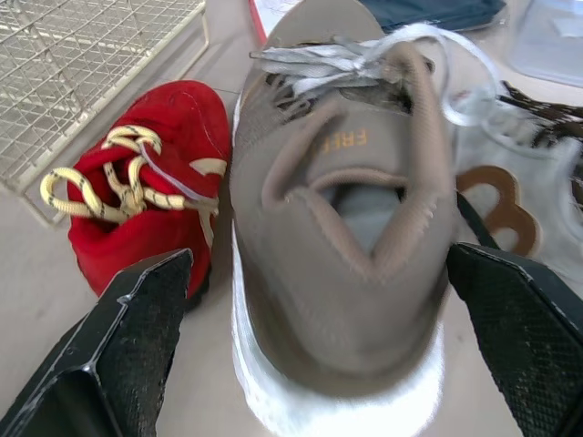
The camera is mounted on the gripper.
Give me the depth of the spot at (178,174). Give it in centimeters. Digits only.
15.4
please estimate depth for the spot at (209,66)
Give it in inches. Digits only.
11.2
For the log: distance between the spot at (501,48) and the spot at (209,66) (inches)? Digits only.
9.4
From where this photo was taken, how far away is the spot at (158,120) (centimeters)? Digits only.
18.2
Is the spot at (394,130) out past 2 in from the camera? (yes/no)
yes
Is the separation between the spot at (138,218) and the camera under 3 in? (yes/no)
no
